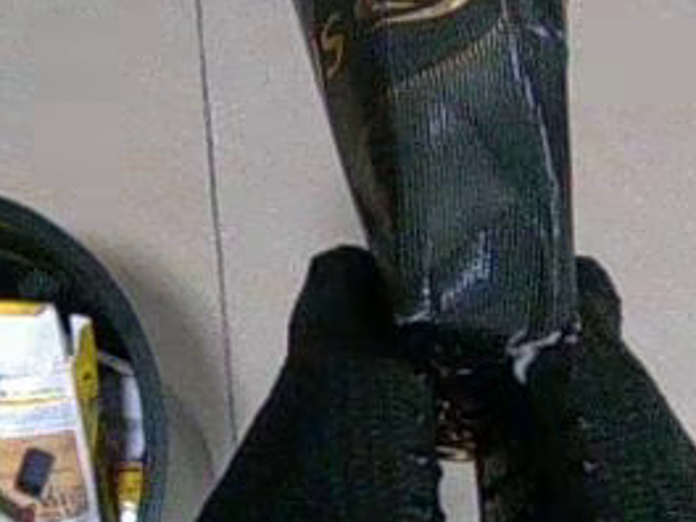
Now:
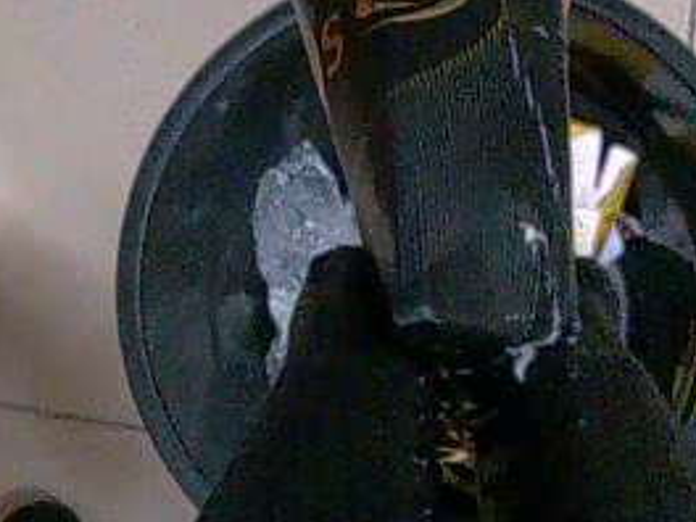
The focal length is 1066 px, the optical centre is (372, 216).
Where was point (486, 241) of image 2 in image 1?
moved
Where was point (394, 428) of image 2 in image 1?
on the gripper
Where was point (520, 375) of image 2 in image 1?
on the gripper
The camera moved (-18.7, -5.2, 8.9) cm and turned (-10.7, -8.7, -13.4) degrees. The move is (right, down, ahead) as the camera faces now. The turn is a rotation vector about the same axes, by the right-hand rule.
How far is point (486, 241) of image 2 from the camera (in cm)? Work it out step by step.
Match in image 1: it moved, so can't triangulate
Depth ≈ 7.9 cm
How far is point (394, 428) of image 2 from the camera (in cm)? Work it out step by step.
Match in image 1: it moves with the camera, so can't triangulate
Depth ≈ 7.0 cm
